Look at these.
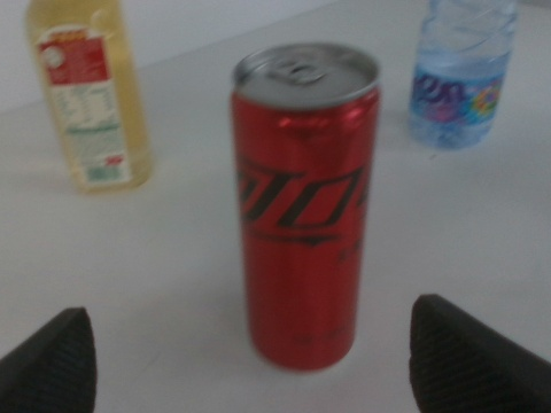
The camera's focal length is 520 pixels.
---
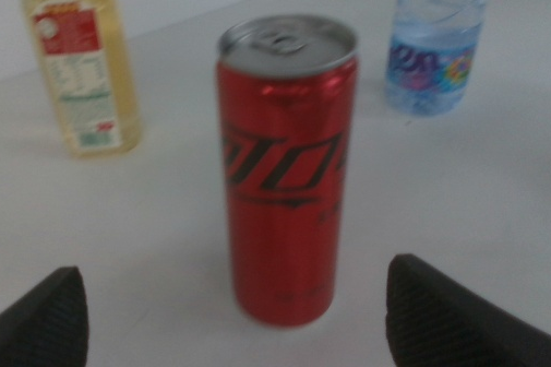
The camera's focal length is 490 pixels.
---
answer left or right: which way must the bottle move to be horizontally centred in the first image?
left
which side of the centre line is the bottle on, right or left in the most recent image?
right
